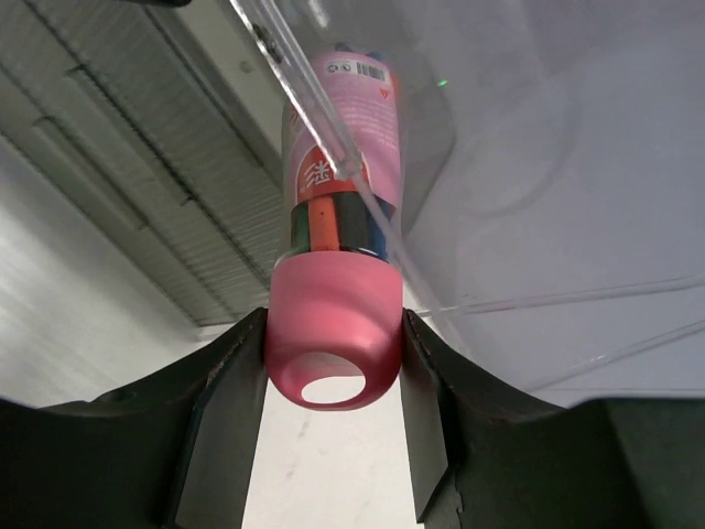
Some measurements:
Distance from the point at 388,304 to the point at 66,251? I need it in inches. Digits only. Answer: 9.0
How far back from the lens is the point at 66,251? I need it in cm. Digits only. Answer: 25.8
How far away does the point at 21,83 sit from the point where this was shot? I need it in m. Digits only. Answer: 0.203
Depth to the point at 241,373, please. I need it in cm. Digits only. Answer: 10.6
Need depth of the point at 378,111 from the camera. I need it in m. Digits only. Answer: 0.150
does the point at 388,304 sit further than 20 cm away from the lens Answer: No
